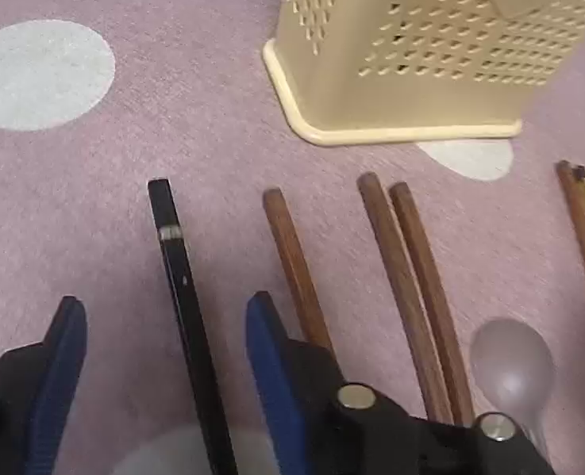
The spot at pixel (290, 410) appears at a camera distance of 3.4 inches.
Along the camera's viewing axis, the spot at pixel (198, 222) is 6.3 inches out.
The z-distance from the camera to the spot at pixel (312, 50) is 6.6 inches.
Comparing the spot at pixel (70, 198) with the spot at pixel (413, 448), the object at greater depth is the spot at pixel (70, 198).
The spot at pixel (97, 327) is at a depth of 5.2 inches.
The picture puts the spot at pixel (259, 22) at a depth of 8.7 inches.
